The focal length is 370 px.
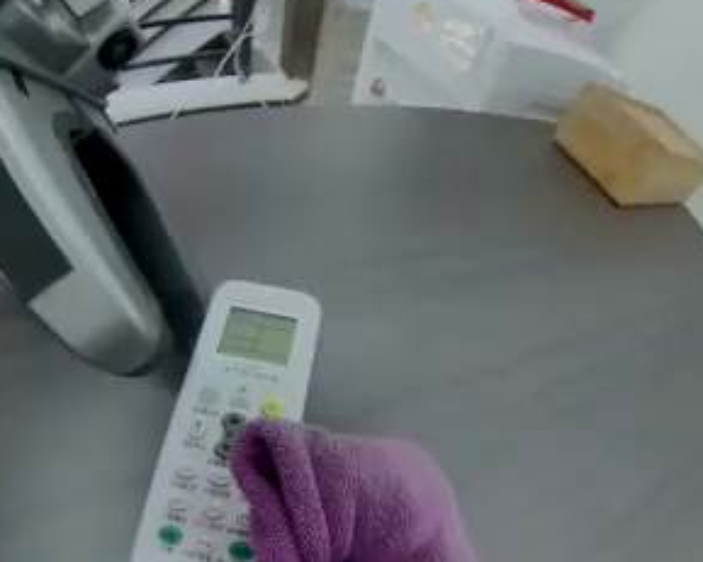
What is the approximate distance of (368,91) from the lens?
621 mm

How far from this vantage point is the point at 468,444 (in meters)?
0.16

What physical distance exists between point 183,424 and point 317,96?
2.24 meters

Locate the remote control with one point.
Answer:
(229, 429)

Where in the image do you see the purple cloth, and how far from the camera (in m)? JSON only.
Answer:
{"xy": [346, 512], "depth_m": 0.094}

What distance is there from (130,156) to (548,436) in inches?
13.06

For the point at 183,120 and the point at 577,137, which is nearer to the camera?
the point at 183,120

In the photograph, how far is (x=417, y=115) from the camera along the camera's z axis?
374mm

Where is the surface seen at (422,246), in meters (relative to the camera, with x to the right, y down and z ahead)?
(0.045, -0.022, 0.242)

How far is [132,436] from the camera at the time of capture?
5.05 inches

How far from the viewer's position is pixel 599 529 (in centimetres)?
14.6

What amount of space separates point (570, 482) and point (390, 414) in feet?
0.34

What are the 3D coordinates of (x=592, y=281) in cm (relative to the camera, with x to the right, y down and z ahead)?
(18.7, -0.8, 27.0)

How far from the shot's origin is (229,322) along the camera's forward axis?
0.17 metres

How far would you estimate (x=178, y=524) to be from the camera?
107 millimetres

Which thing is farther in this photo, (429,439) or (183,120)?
(183,120)

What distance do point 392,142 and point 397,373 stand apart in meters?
0.22

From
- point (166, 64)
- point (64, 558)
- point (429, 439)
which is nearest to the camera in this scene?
point (64, 558)

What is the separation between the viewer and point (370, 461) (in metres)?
0.11
